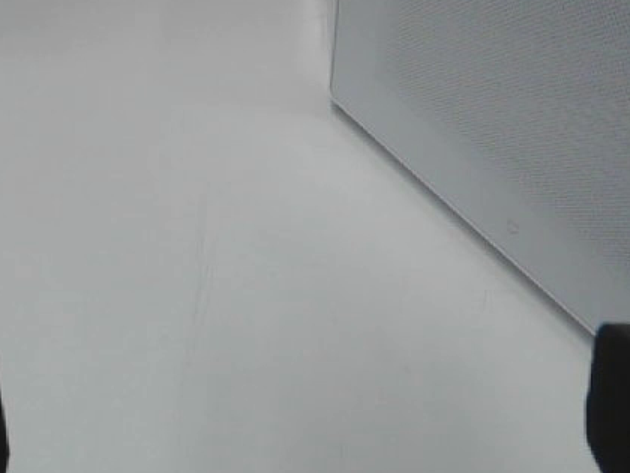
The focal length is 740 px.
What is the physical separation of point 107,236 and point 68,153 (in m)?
0.086

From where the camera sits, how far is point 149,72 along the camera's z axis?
577 mm

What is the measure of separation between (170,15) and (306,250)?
0.282 m

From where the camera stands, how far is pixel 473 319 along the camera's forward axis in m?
0.437

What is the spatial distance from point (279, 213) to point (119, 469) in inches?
7.40

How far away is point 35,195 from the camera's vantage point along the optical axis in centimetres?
48.8

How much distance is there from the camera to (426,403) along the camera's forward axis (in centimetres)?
40.1

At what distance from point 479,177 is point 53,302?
0.264 metres

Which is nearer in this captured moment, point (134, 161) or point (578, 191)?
point (578, 191)

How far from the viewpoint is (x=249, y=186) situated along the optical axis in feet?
1.641

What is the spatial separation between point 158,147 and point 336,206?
13.6cm

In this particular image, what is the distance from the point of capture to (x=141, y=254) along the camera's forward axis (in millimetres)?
460

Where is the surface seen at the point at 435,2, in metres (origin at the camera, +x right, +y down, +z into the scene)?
(0.068, -0.132, 0.415)

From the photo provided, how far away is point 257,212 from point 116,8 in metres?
0.271

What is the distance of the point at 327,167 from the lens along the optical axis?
0.515 metres

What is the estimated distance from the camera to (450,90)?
0.436m

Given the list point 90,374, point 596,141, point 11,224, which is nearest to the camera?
point 596,141

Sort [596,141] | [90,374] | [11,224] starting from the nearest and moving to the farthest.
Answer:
[596,141] < [90,374] < [11,224]

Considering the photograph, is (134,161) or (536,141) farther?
(134,161)

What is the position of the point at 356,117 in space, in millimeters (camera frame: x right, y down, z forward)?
(30, -87, 539)

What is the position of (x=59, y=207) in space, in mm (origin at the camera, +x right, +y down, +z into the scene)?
(-167, -19, 482)

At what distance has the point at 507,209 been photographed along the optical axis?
0.441m
